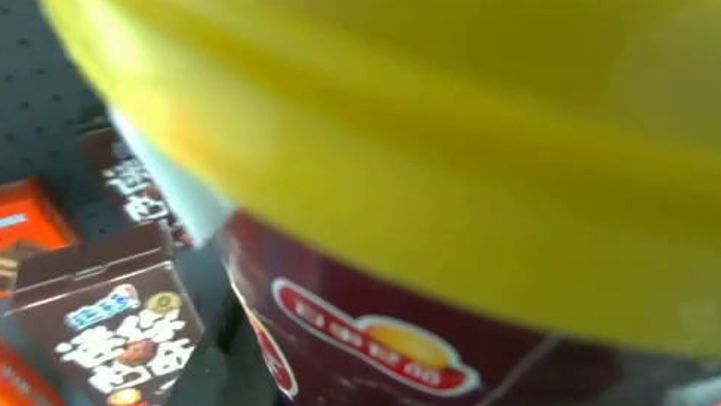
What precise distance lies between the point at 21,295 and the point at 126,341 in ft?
0.209

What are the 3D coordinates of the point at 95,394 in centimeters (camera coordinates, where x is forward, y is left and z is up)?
(32.2, 17.8, -12.9)

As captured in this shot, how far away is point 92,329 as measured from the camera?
0.286m

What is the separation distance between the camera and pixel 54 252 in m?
0.289

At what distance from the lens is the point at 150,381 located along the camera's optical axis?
0.333 m

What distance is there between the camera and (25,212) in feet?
1.364

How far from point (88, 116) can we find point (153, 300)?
0.733 ft

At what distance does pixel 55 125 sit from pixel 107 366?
230mm

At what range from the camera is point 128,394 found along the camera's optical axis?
0.334 metres

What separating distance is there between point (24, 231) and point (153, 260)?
0.739 ft

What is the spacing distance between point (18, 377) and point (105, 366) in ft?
0.213

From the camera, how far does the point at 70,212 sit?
0.475m

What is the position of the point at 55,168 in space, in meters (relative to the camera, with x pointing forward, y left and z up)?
(0.447, 0.277, 0.031)

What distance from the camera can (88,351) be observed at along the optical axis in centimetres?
29.5

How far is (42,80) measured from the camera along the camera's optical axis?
1.320ft

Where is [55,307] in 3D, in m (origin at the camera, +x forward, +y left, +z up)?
(0.269, 0.169, -0.058)

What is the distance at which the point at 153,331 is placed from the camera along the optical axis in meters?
0.304
